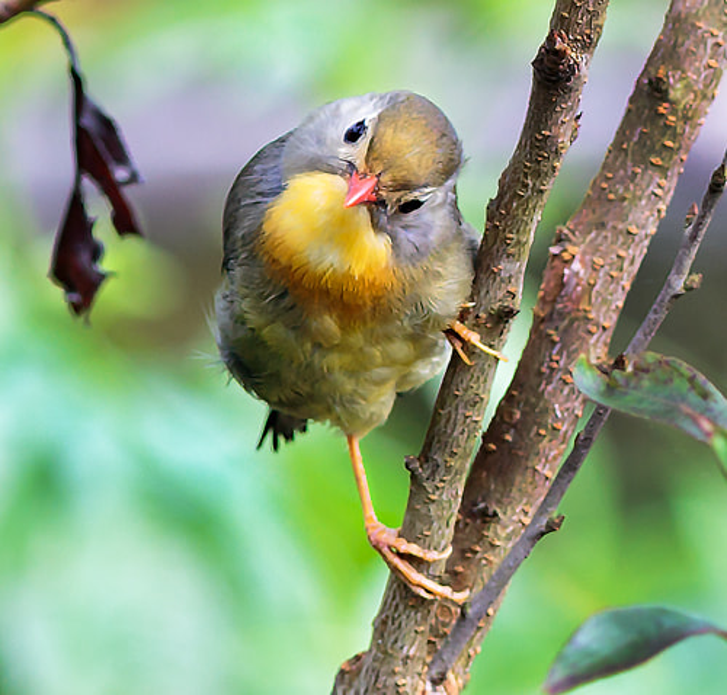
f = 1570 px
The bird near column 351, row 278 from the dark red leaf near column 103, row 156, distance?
7.1 cm
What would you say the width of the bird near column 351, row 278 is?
5.9 cm
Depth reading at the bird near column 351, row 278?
37.0 cm
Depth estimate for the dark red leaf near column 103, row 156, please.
32.7 cm
